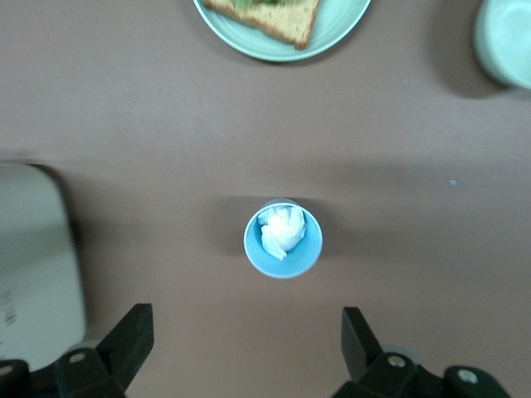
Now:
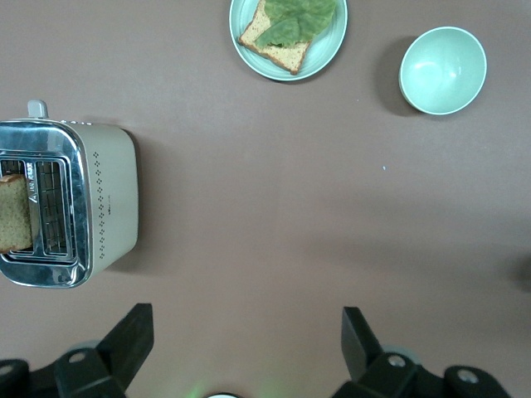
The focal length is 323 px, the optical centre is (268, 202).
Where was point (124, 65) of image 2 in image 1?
[24, 61]
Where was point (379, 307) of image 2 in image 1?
hidden
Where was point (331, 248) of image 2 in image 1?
[380, 309]
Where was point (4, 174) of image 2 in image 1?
out of view
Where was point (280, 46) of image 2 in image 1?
[273, 2]
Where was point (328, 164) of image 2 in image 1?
[365, 186]
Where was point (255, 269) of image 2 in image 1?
[270, 351]
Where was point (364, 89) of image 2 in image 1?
[414, 62]
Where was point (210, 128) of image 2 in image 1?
[175, 148]
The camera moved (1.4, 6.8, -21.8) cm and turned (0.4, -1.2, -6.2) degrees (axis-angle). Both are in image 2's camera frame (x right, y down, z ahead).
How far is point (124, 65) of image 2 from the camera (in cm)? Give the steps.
Match in image 1: (24, 61)
Lens distortion: small
Without the rotation = (24, 61) rotated by (-0.4, 1.2, 6.2) degrees = (51, 41)
Shift in x = 51 - 124 = -73 px
Pixels from centre = 51 - 268 = -217 px
Depth = (focal length × move right - pixels from centre × move ahead) / shift = (323 × 1.4 - (-217) × (-21.8)) / (-73) = (452.2 - 4730.6) / (-73) = -4278.4 / (-73) = 58.6 cm
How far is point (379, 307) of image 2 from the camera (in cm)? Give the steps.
Match in image 1: hidden, so can't triangulate
Depth ≈ 64.5 cm
